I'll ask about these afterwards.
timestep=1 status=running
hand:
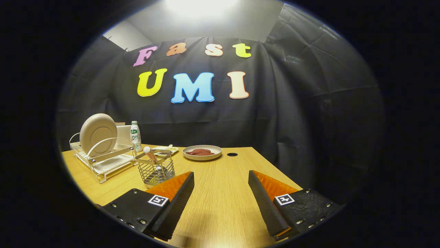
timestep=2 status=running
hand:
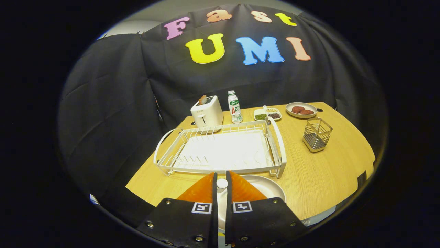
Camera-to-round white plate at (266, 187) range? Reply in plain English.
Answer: The depth of the round white plate at (266, 187) is 231 mm.
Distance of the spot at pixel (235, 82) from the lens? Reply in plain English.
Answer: Along the camera's viewing axis, the spot at pixel (235, 82) is 808 mm out.
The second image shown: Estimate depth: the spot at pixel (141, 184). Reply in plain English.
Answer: The depth at the spot at pixel (141, 184) is 312 mm.
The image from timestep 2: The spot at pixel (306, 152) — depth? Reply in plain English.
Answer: Seen from the camera, the spot at pixel (306, 152) lies at a depth of 289 mm.
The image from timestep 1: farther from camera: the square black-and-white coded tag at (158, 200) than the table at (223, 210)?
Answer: no
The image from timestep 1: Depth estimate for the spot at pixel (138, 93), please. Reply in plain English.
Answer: From where the picture was taken, the spot at pixel (138, 93) is about 782 mm away.
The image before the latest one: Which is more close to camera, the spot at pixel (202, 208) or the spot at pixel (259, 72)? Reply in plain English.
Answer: Between the spot at pixel (202, 208) and the spot at pixel (259, 72), the one that comes first in depth is the spot at pixel (202, 208).
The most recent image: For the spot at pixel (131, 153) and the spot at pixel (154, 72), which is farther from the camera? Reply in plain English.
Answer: From the camera's viewpoint, the farther of the spot at pixel (131, 153) and the spot at pixel (154, 72) is the spot at pixel (154, 72).
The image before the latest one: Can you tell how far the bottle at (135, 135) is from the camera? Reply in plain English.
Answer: In camera coordinates, the bottle at (135, 135) has a depth of 503 mm.
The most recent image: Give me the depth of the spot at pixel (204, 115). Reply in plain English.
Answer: Looking through the camera, the spot at pixel (204, 115) is about 527 mm away.
